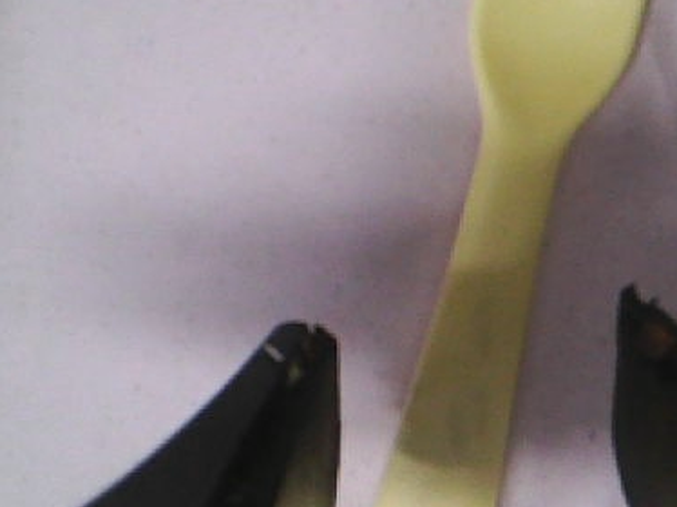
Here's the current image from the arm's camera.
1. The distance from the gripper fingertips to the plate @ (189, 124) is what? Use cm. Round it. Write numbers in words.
Six centimetres.
